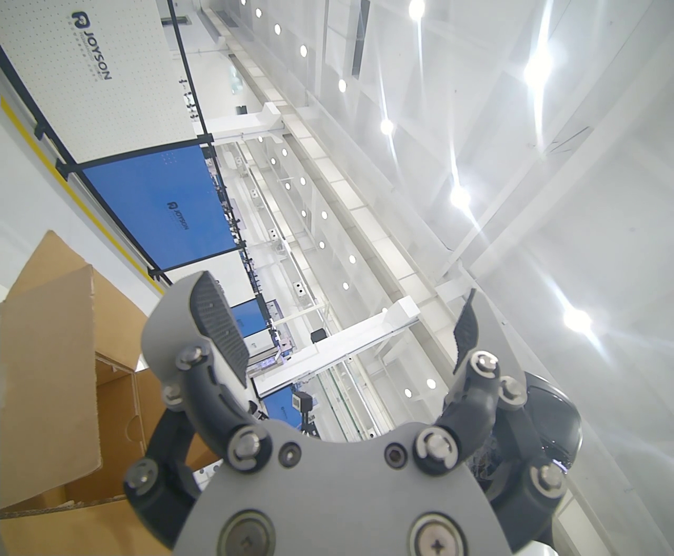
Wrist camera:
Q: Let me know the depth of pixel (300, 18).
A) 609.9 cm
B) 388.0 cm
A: A) 609.9 cm
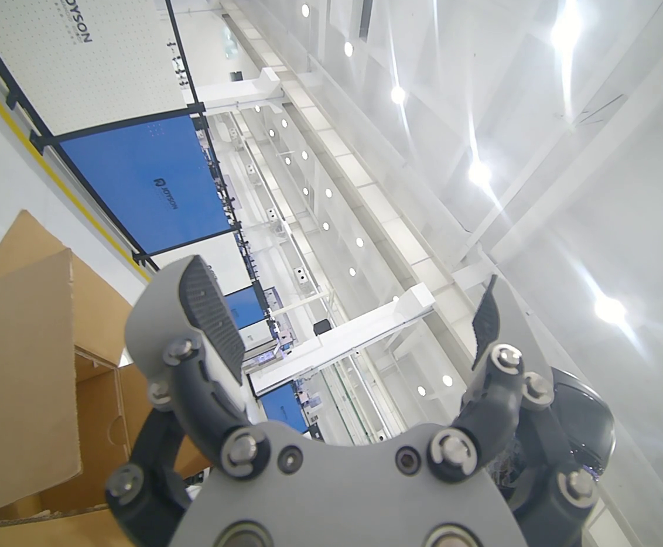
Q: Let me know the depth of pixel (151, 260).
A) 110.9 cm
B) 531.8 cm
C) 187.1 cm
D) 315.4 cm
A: D) 315.4 cm
